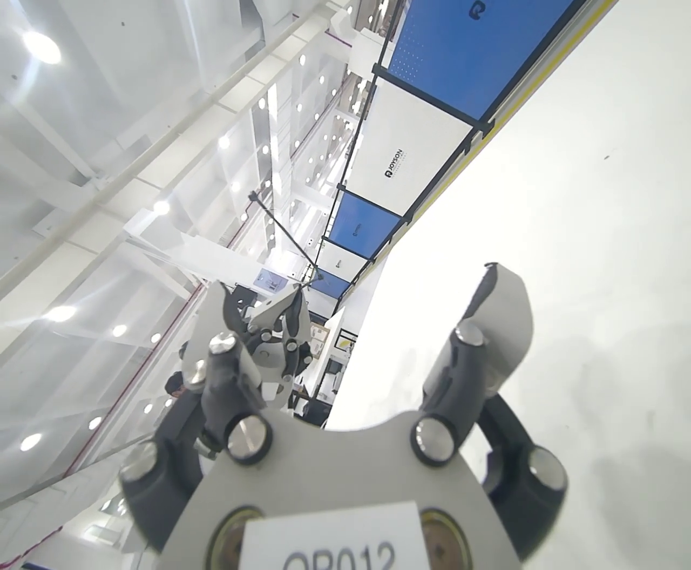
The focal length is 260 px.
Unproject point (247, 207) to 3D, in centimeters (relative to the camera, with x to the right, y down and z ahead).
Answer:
(-251.9, -158.7, 592.7)

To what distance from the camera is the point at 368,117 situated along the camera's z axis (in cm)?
235.3

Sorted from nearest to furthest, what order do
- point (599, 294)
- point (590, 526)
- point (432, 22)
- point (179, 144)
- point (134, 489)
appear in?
point (134, 489) → point (590, 526) → point (599, 294) → point (432, 22) → point (179, 144)

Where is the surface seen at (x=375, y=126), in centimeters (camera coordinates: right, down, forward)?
(24.5, -143.5, 238.9)

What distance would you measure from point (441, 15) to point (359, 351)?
87.65 inches

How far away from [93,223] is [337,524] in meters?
4.824

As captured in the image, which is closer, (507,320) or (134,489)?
(134,489)

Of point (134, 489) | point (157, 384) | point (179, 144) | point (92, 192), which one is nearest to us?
point (134, 489)

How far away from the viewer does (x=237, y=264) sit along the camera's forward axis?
14.537ft

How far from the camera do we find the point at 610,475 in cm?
10.8

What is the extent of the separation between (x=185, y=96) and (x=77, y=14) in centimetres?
145.4

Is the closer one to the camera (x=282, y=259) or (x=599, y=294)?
(x=599, y=294)

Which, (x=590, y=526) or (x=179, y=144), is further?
(x=179, y=144)

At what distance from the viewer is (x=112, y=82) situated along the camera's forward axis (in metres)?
3.101

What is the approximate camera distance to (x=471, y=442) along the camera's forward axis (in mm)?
182

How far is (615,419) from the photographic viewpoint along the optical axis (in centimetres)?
11.5

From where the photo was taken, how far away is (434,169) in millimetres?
2539

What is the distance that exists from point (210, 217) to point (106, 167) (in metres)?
1.907

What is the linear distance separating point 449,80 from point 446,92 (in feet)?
0.274

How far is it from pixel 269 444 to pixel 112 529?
6.683m

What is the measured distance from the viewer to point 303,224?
6161mm

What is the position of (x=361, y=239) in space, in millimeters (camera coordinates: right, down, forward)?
(177, -510, 3801)

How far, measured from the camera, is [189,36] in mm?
3610
